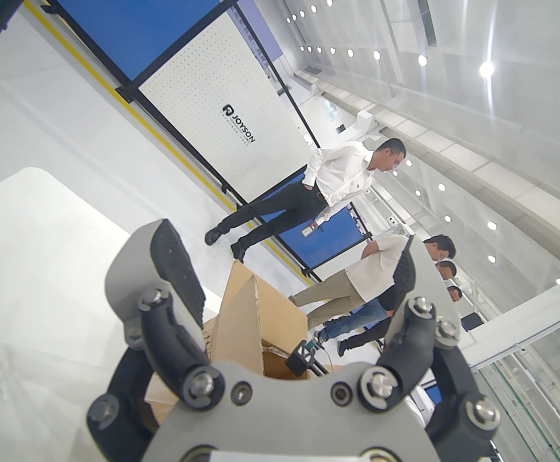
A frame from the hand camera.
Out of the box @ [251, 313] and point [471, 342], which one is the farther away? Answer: point [471, 342]
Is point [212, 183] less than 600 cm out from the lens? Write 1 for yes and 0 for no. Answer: 1
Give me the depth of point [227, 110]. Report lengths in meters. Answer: 2.224 m
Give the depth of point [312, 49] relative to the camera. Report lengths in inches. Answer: 240.8 in
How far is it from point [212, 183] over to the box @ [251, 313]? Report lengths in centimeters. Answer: 248.9 cm
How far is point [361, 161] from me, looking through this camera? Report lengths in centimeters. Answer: 190.8 cm
